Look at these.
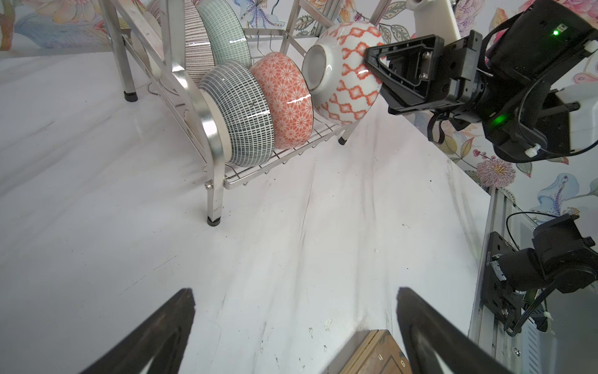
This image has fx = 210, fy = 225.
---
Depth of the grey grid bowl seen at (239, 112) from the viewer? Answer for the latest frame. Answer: 196 millimetres.
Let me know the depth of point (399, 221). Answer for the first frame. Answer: 396 millimetres.
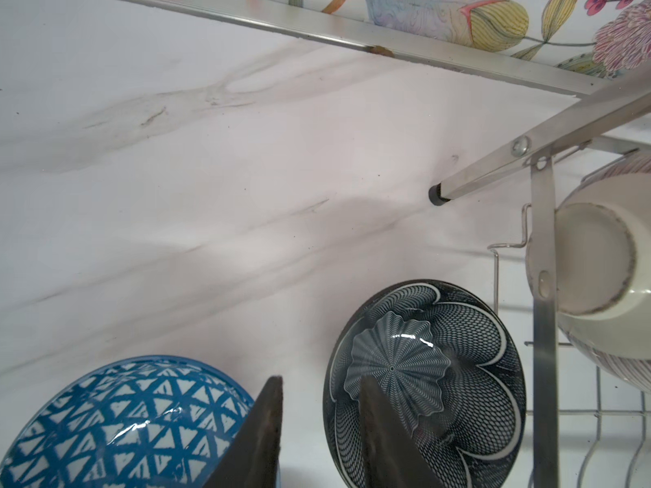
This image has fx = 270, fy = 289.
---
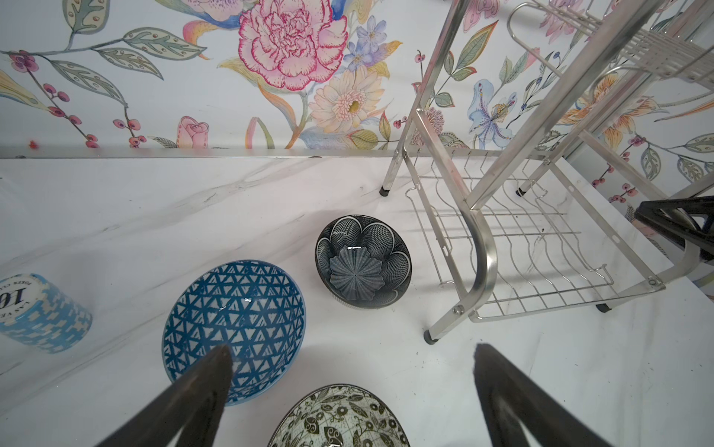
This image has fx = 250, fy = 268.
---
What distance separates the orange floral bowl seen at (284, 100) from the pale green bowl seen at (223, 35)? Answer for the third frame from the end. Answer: 119 millimetres.
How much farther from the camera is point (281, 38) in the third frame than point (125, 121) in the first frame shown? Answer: 67 millimetres.
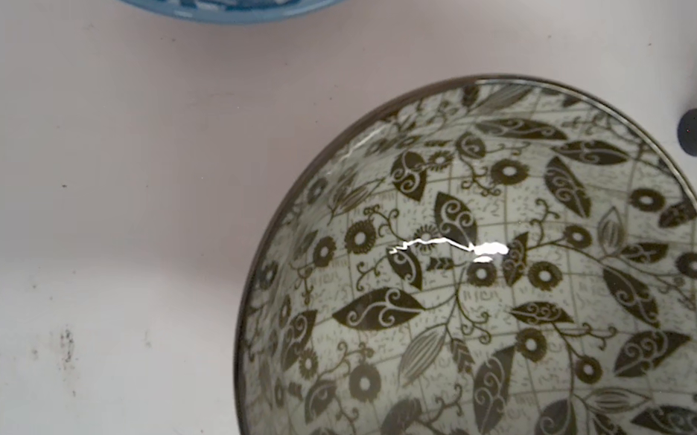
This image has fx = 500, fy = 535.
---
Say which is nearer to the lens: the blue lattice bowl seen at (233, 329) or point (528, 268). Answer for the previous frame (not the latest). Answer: The blue lattice bowl seen at (233, 329).
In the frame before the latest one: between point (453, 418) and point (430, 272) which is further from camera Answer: Point (430, 272).
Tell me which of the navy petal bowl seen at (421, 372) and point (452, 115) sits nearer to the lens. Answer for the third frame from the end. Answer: The navy petal bowl seen at (421, 372).
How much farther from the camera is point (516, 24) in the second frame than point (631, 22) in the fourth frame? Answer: 71 millimetres.
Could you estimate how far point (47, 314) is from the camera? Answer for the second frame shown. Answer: 167 millimetres.
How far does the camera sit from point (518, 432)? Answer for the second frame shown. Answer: 153 millimetres.
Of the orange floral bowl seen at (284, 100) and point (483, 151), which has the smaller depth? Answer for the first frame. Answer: The orange floral bowl seen at (284, 100).
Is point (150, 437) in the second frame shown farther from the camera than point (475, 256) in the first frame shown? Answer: No.
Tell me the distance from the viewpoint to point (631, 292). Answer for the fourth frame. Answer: 143 millimetres.
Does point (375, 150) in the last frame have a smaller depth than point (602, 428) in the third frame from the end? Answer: Yes.
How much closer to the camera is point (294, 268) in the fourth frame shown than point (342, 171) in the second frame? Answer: 81 millimetres.
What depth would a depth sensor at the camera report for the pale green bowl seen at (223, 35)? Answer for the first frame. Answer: 259 millimetres.
